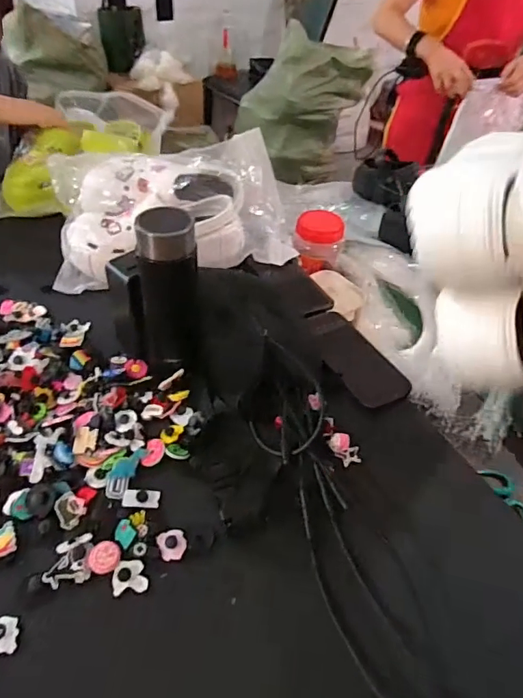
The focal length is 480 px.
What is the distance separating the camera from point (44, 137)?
32.89 inches

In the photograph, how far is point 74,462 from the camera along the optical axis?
50.2cm

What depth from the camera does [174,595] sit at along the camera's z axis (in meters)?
0.43

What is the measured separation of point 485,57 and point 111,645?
148.0 centimetres

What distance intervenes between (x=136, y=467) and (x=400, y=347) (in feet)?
1.53

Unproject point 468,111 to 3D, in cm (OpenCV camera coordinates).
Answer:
(51.8, -59.5, 114.9)

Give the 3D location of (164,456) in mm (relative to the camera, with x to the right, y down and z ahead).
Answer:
(-102, 110, 517)

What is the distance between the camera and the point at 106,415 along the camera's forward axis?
535mm

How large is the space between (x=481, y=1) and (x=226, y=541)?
4.442 feet

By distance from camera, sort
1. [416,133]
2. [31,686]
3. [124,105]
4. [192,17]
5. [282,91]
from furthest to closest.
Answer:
[192,17], [282,91], [416,133], [124,105], [31,686]

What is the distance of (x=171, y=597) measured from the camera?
43.2 cm

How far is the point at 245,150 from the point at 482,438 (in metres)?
0.60

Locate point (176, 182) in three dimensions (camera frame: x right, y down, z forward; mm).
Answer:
(-131, -257, 716)

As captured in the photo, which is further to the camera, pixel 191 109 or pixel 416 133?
pixel 191 109

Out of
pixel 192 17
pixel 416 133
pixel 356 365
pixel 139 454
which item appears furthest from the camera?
pixel 192 17

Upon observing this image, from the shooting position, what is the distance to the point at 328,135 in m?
2.32

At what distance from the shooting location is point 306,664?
16.16 inches

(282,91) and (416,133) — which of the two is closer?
(416,133)

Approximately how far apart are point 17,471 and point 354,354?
40.7 cm

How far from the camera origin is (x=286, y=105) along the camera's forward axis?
213.7cm

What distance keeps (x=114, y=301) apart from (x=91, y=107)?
1.938ft

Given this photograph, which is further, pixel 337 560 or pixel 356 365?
pixel 356 365

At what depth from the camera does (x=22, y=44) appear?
1771mm
